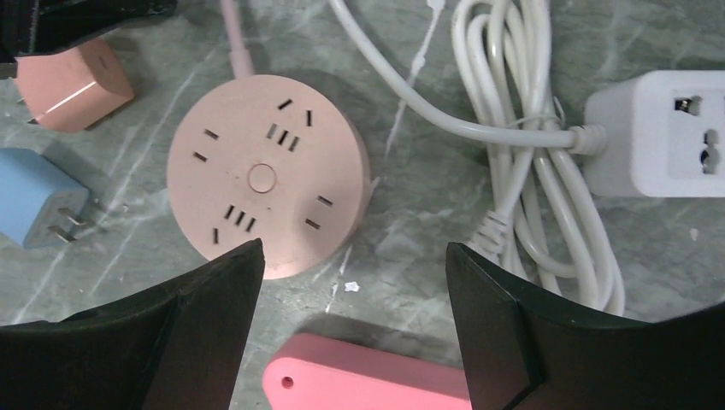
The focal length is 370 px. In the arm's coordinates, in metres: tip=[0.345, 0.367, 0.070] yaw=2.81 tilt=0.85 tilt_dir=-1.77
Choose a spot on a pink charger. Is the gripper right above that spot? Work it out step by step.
Pink charger: pixel (73, 81)
Going straight down, the gripper lands at: (374, 233)
Gap right in the image ≈ -0.154 m
Gap up in the image ≈ 0.080 m
Image right, in the arm's axes = (cos(yaw), sin(yaw)) = (cos(2.81), sin(2.81)) = (-0.946, 0.326)
Image up, in the arm's axes = (-sin(yaw), cos(yaw)) = (-0.326, -0.946)
Move = gap right × image right + gap up × image up = -0.154 × (-0.946, 0.326) + 0.080 × (-0.326, -0.946) = (0.120, -0.126) m
New position = tip + move = (0.345, 0.367) + (0.120, -0.126) = (0.465, 0.241) m
Length of the move = √(0.120² + (-0.126)²) = 0.174 m
Lined up (within 0.02 m)? 0.174 ≥ 0.02, so no
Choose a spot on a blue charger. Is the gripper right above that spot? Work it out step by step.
Blue charger: pixel (38, 205)
Going straight down, the gripper lands at: (374, 233)
Gap right in the image ≈ -0.179 m
Gap up in the image ≈ 0.016 m
Image right, in the arm's axes = (cos(yaw), sin(yaw)) = (cos(2.81), sin(2.81)) = (-0.946, 0.326)
Image up, in the arm's axes = (-sin(yaw), cos(yaw)) = (-0.326, -0.946)
Move = gap right × image right + gap up × image up = -0.179 × (-0.946, 0.326) + 0.016 × (-0.326, -0.946) = (0.164, -0.073) m
New position = tip + move = (0.345, 0.367) + (0.164, -0.073) = (0.509, 0.294) m
Length of the move = √(0.164² + (-0.073)²) = 0.180 m
Lined up (within 0.02 m)? 0.180 ≥ 0.02, so no
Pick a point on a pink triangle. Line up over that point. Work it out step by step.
Pink triangle: pixel (368, 380)
Going straight down, the gripper lands at: (374, 233)
Gap right in the image ≈ 0.001 m
Gap up in the image ≈ -0.067 m
Image right, in the arm's axes = (cos(yaw), sin(yaw)) = (cos(2.81), sin(2.81)) = (-0.946, 0.326)
Image up, in the arm's axes = (-sin(yaw), cos(yaw)) = (-0.326, -0.946)
Move = gap right × image right + gap up × image up = 0.001 × (-0.946, 0.326) + (-0.067) × (-0.326, -0.946) = (0.021, 0.064) m
New position = tip + move = (0.345, 0.367) + (0.021, 0.064) = (0.366, 0.431) m
Length of the move = √(0.021² + 0.064²) = 0.067 m
Lined up before moving (within 0.02 m)? 0.067 ≥ 0.02, so no
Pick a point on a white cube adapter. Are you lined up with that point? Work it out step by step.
White cube adapter: pixel (658, 132)
Going straight down, the gripper lands at: (374, 233)
Gap right in the image ≈ 0.116 m
Gap up in the image ≈ 0.046 m
Image right, in the arm's axes = (cos(yaw), sin(yaw)) = (cos(2.81), sin(2.81)) = (-0.946, 0.326)
Image up, in the arm's axes = (-sin(yaw), cos(yaw)) = (-0.326, -0.946)
Move = gap right × image right + gap up × image up = 0.116 × (-0.946, 0.326) + 0.046 × (-0.326, -0.946) = (-0.125, -0.006) m
New position = tip + move = (0.345, 0.367) + (-0.125, -0.006) = (0.220, 0.361) m
Length of the move = √((-0.125)² + (-0.006)²) = 0.125 m
Lined up (within 0.02 m)? 0.125 ≥ 0.02, so no
